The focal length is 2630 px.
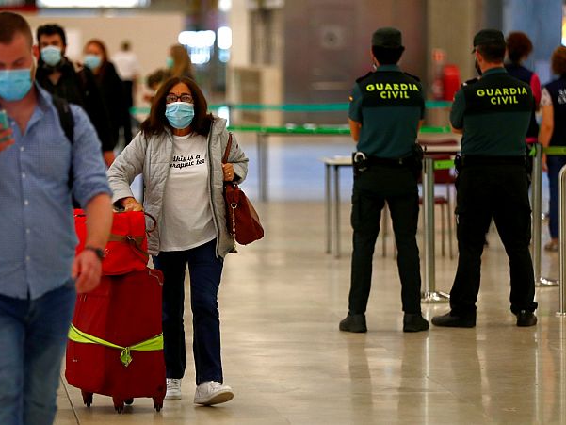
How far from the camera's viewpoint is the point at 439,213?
1068 inches

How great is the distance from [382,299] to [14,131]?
10.2 m

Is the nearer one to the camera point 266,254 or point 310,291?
point 310,291

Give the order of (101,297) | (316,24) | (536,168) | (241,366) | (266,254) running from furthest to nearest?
(316,24) → (266,254) → (536,168) → (241,366) → (101,297)

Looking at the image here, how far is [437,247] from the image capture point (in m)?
23.1

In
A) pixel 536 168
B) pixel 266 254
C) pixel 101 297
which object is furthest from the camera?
pixel 266 254

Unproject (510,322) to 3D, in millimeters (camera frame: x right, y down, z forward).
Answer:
(1404, 679, 16199)

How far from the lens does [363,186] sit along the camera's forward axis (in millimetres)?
14989

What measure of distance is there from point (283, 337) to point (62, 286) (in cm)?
742

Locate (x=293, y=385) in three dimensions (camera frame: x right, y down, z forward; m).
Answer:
(0.05, 0.86, 12.99)

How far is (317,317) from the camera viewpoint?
16633 millimetres

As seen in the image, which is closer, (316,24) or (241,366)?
(241,366)

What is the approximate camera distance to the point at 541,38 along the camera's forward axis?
3216 cm

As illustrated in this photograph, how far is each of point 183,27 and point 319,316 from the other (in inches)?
1750

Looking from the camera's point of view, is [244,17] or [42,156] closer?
[42,156]

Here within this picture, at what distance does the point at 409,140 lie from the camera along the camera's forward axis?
14.9 m

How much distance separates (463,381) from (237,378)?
115cm

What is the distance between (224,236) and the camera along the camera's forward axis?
11.7 metres

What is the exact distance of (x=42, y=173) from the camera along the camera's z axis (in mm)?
7873

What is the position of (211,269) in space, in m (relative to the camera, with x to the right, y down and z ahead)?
(-0.32, 0.26, 11.70)

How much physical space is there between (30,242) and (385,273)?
12.4m

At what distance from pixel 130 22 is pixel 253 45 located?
4.85m

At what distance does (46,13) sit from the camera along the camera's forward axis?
242 feet
